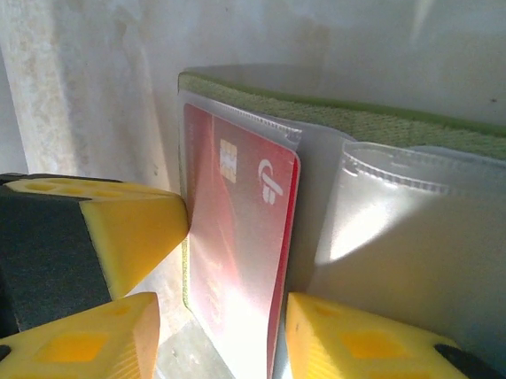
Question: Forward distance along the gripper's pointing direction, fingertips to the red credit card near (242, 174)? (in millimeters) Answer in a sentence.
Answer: Only counting the approach direction, the red credit card near (242, 174) is forward of the fingertip plane by 21mm.

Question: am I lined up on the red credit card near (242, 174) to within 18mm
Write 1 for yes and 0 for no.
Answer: 0

